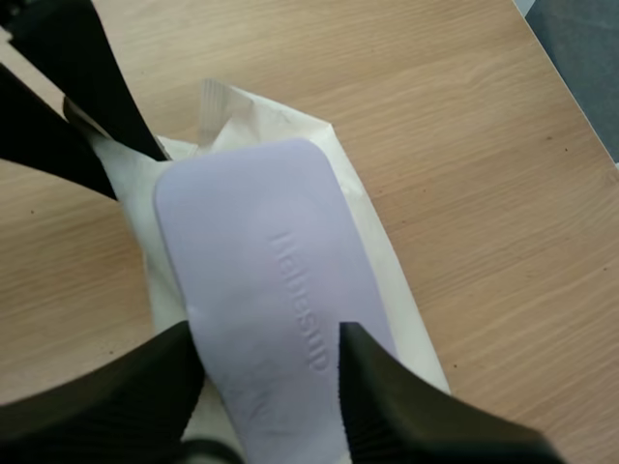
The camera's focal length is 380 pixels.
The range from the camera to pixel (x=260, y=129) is 169 mm.
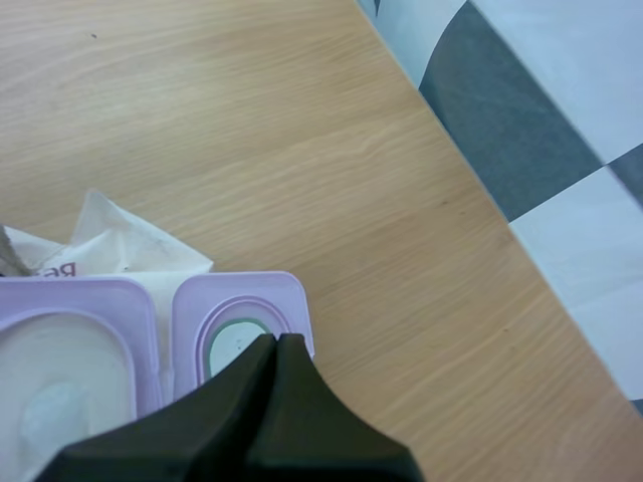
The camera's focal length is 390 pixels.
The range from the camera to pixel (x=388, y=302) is 262 mm.
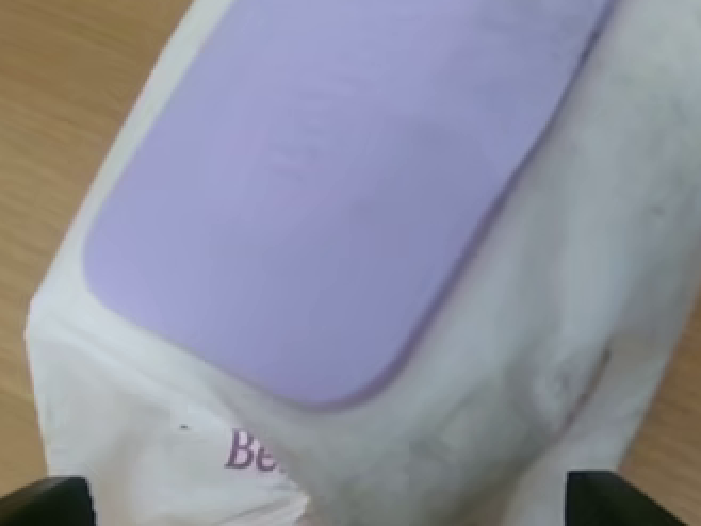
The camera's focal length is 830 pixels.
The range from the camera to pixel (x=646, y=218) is 129 mm.
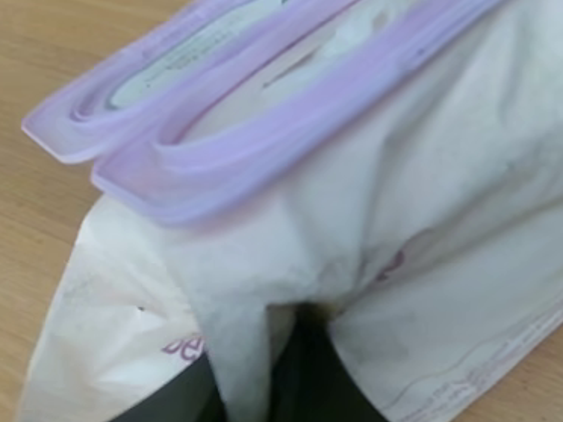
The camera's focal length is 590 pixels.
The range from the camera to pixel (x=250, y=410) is 92 mm.
